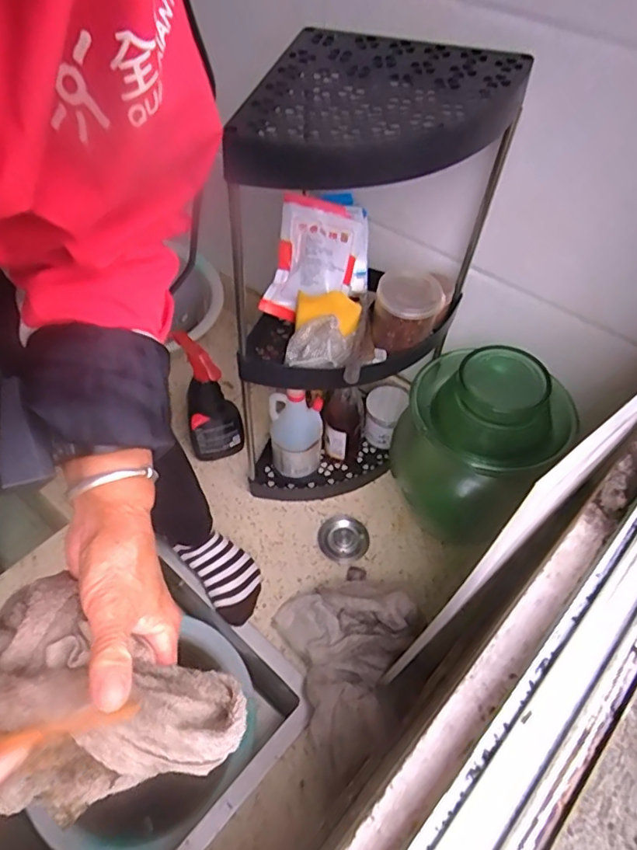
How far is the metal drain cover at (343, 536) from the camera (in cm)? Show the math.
Endpoints: (317, 538), (369, 538)
Real size ≈ 8.7 cm
Apparent size = 369 − 317 = 52 px
Focal length ≈ 550 px
Distance = focal length × real size ÷ apparent size = 550 × 8.7 ÷ 52 = 92.0 cm
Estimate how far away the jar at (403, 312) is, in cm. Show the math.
Endpoints: (403, 270), (403, 350)
Real size ≈ 10.7 cm
Apparent size = 350 − 270 = 80 px
Distance = focal length × real size ÷ apparent size = 550 × 10.7 ÷ 80 = 73.6 cm
